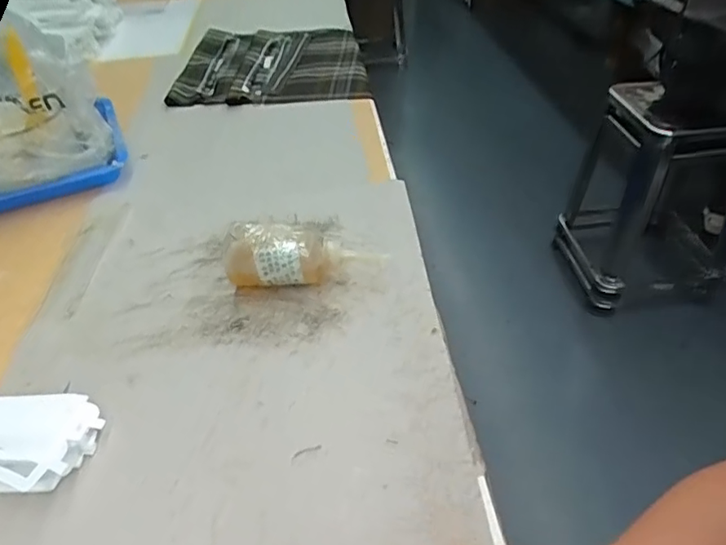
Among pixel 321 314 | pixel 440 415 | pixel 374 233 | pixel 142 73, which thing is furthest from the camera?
pixel 142 73

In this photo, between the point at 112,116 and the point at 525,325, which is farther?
the point at 525,325

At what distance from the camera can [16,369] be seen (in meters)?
0.512

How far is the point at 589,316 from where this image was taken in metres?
1.367

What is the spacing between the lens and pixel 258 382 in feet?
1.529

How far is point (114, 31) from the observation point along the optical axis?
120.7cm

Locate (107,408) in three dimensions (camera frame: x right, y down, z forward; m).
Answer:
(-0.219, 0.116, 0.466)

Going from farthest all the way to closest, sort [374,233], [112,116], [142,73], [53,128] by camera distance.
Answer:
1. [142,73]
2. [112,116]
3. [53,128]
4. [374,233]

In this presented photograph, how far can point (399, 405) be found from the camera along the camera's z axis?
0.441 m

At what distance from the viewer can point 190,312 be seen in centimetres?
54.4

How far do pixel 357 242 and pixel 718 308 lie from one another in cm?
117.6

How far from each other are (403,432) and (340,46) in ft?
2.787

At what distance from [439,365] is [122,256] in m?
0.383

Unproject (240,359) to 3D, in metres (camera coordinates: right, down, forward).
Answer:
(-0.110, 0.078, 0.489)

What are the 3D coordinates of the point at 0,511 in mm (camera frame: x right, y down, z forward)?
(-269, 177, 403)

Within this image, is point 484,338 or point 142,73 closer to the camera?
point 142,73

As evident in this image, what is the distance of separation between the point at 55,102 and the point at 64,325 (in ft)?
1.070

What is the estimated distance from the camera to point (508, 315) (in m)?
1.367

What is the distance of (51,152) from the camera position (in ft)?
2.259

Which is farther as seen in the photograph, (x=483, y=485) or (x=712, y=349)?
(x=712, y=349)

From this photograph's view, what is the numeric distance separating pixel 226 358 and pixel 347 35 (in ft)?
2.736

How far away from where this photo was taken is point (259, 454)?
41.4 cm

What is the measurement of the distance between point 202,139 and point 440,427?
641 millimetres
